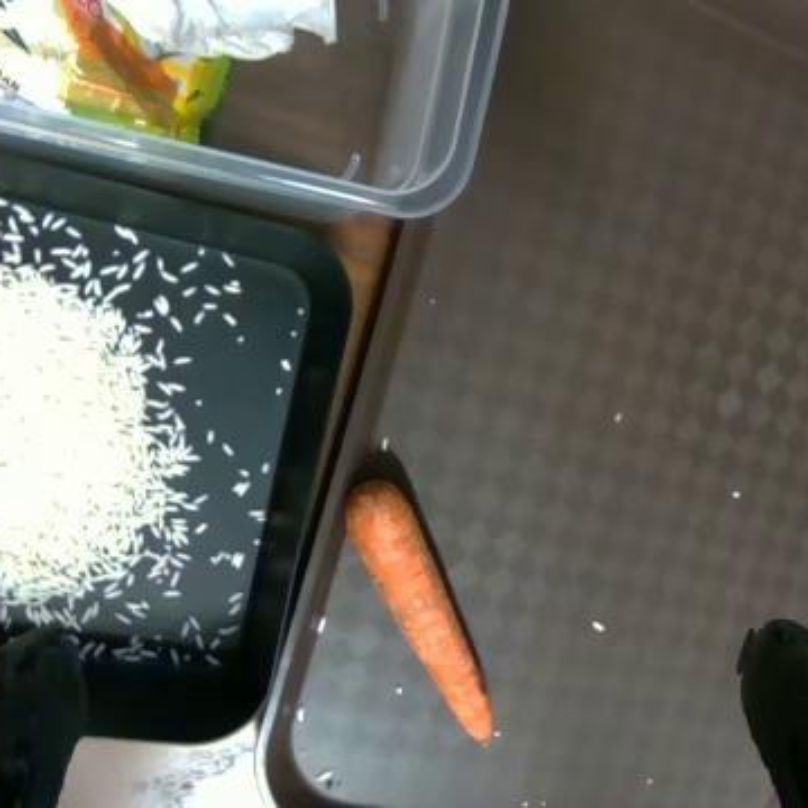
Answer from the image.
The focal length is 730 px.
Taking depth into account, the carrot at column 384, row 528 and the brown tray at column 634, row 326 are 145 millimetres apart.
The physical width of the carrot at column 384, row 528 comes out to 23 millimetres.
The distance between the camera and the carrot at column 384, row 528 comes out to 293 millimetres.
